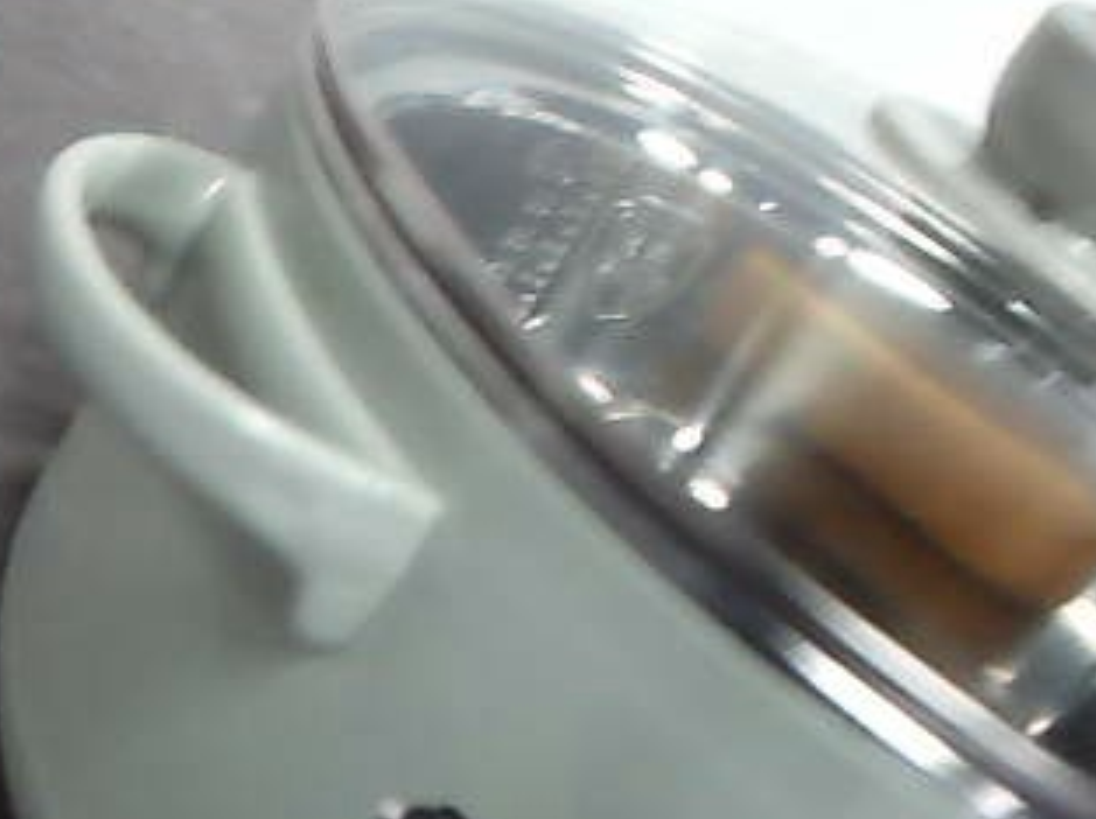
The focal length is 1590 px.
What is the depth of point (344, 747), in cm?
19.3
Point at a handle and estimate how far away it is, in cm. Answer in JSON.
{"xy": [344, 519], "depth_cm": 17.9}
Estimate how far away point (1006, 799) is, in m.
0.164
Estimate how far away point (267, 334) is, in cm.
20.1
